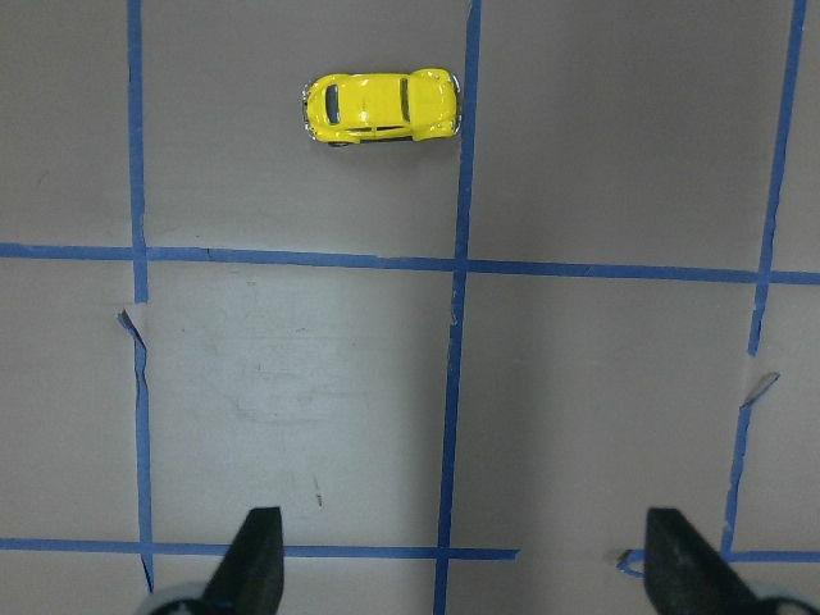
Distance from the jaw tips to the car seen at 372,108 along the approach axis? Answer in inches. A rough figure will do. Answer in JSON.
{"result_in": 10}
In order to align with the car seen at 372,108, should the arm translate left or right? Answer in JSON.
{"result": "left"}
